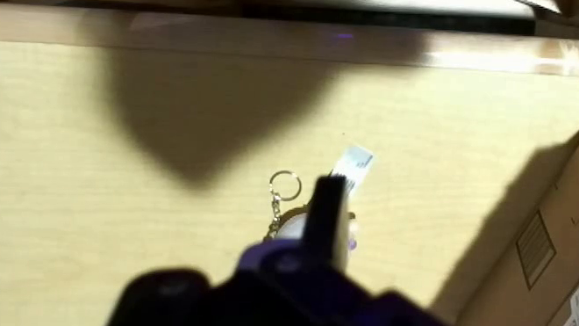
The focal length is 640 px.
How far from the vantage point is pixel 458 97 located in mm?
520

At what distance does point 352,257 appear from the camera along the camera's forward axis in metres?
0.594

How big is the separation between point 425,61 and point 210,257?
10.49 inches

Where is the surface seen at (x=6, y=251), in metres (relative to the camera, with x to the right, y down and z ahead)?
(-0.249, 0.078, 0.637)

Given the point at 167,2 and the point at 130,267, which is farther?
the point at 130,267

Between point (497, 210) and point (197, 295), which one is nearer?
point (197, 295)

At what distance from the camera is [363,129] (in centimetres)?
54.3

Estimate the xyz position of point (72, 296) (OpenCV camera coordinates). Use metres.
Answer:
(-0.196, 0.122, 0.647)

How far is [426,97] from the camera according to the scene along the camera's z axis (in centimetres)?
52.3

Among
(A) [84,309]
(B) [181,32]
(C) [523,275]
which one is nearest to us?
(C) [523,275]

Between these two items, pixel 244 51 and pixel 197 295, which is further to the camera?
pixel 244 51

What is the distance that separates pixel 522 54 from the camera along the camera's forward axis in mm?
500

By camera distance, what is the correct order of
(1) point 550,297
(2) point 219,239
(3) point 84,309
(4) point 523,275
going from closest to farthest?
(1) point 550,297 → (4) point 523,275 → (2) point 219,239 → (3) point 84,309

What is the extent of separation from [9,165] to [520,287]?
441 millimetres

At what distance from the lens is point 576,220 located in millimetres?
451

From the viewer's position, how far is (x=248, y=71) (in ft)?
1.752

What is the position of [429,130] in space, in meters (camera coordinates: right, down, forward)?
(0.119, -0.027, 0.535)

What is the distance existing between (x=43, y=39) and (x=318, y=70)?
8.57 inches

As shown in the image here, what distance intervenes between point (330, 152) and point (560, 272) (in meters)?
0.214

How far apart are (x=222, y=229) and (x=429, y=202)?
187 millimetres

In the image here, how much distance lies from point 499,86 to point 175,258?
0.329 m

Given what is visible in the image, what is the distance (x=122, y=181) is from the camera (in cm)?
59.2

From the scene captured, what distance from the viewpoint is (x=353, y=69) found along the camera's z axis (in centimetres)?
52.2
